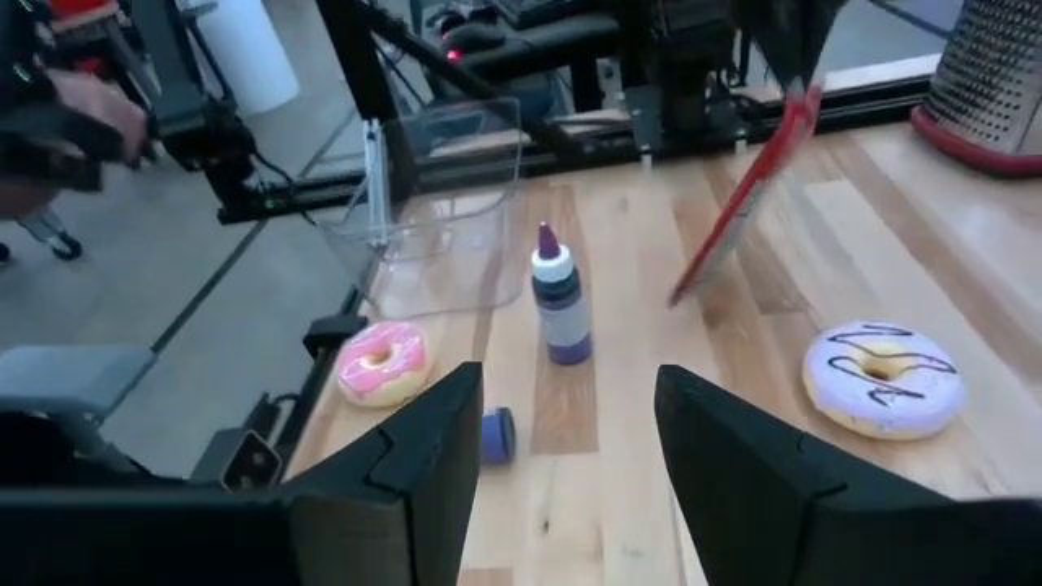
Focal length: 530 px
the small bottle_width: 0.031 meters
